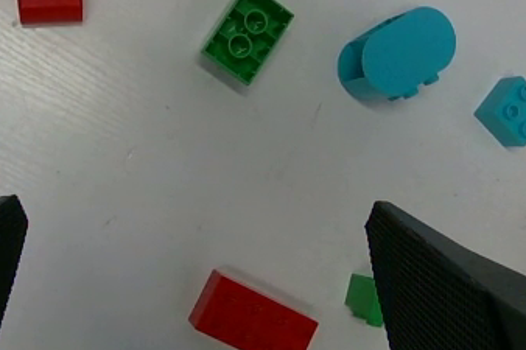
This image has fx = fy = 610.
Turn the image upside down: which of the green lego @ (x=241, y=41) or the small teal brick @ (x=515, y=111) would now appear lower?
=> the green lego
From this camera angle, which side of the small teal brick @ (x=515, y=111) should you avoid searching to find the green lego @ (x=241, y=41): left or right?
=> right
If x increases rightward in the image, is the image x of the small teal brick @ (x=515, y=111) minus the image x of the green lego @ (x=241, y=41) negative or positive?
=> positive
